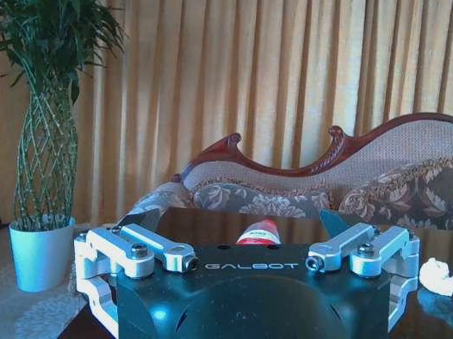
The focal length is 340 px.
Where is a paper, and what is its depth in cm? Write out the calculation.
Position in the image: (445, 277)
Endpoints: (439, 294), (448, 269)
Span in pixels = sqrt((448 - 439)**2 + (294 - 269)**2) = 27 px
True span ~ 3.7 cm
Distance = focal length * true span / span in pixels = 340 * 3.7 / 27 = 46.6 cm
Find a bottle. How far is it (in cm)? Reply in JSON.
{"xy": [261, 231], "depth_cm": 49.6}
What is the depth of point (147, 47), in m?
2.470
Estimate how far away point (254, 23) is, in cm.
240.4
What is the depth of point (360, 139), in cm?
190.3
